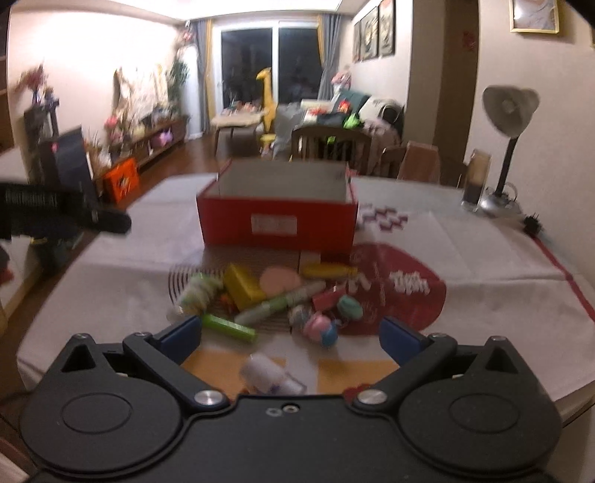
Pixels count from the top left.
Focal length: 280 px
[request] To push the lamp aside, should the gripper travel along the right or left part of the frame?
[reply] right
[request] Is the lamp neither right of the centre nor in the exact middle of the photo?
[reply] no
